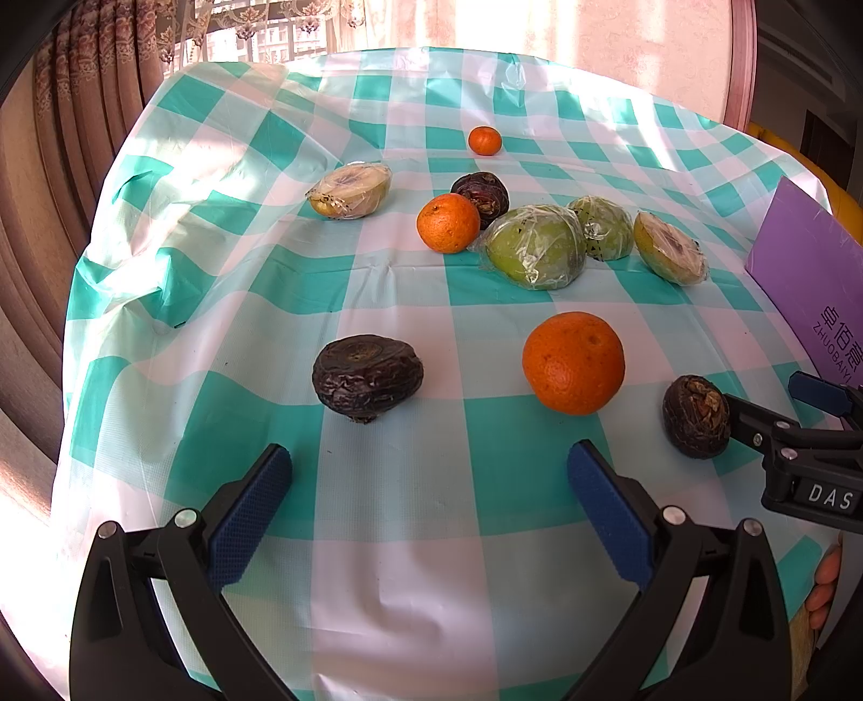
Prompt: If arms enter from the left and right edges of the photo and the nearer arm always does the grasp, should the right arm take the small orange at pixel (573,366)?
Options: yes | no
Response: yes

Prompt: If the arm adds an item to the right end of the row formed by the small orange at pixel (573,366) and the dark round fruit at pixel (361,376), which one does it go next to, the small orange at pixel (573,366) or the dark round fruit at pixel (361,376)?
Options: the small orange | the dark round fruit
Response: the small orange

